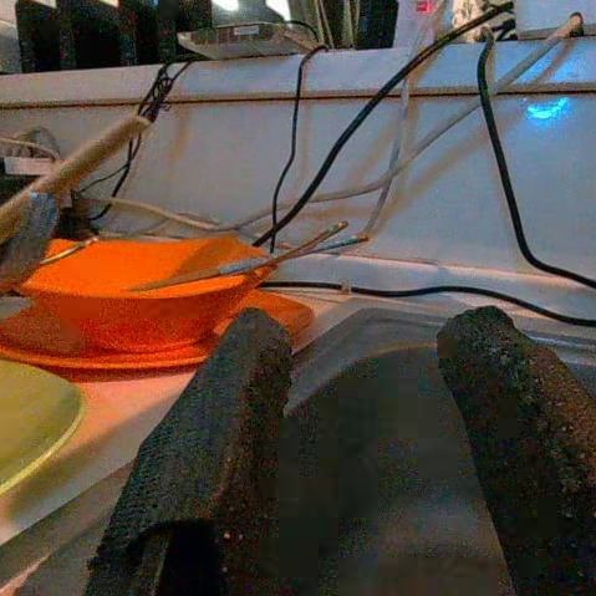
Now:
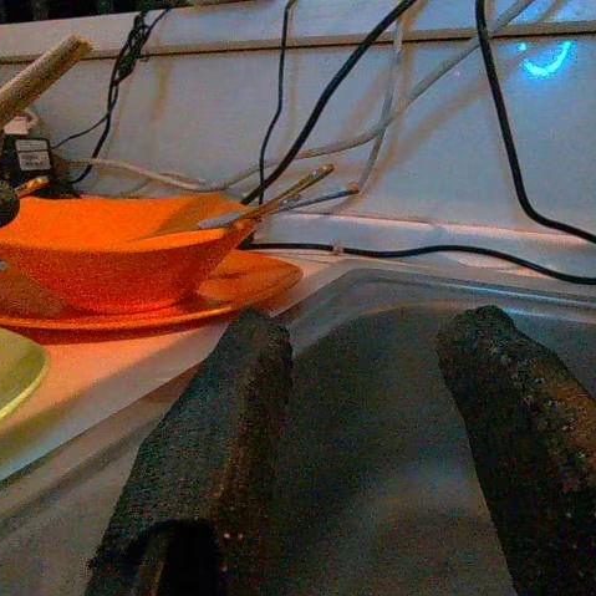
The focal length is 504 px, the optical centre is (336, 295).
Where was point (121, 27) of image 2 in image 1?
[145, 78]
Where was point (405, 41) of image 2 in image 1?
[411, 96]
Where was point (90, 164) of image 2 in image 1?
[109, 203]
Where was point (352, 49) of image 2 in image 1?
[362, 101]
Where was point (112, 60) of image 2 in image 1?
[134, 106]
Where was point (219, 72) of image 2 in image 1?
[235, 120]
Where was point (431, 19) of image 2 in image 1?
[436, 76]
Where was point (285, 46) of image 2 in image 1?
[299, 97]
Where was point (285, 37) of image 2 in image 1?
[299, 90]
